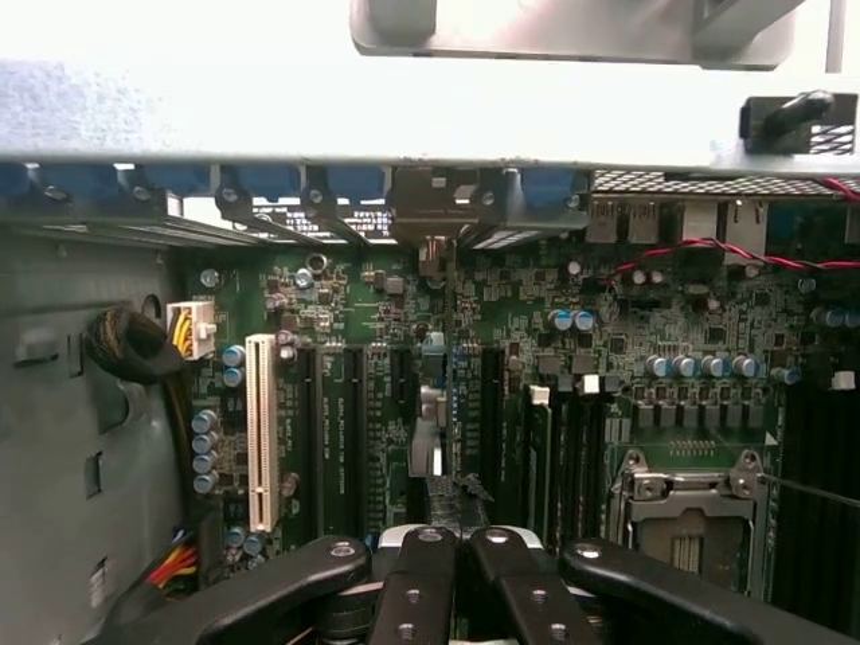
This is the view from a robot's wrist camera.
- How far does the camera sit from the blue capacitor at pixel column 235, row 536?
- 237 millimetres.
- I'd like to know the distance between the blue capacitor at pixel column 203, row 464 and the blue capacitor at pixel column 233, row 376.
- 42 millimetres.
